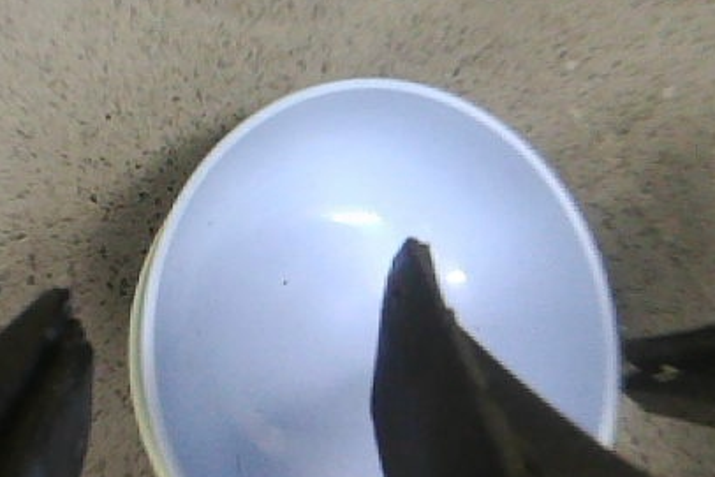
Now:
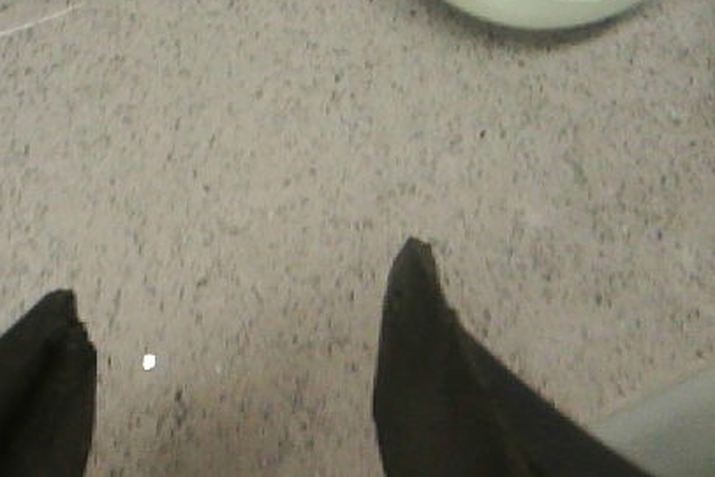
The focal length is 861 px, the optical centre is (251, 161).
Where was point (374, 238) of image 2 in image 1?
out of view
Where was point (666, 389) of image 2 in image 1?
out of view
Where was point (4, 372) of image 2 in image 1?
on the gripper
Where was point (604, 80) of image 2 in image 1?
out of view
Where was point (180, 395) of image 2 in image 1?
out of view
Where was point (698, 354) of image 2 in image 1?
out of view
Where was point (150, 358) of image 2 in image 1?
out of view
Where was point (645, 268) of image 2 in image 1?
out of view
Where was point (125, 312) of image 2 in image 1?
out of view
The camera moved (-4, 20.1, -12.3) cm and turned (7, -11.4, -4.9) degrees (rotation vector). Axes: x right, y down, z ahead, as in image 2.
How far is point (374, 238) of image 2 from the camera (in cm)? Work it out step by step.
Match in image 1: out of view, so can't triangulate
Depth ≈ 31.7 cm
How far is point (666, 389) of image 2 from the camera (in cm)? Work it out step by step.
Match in image 1: out of view, so can't triangulate
Depth ≈ 29.6 cm
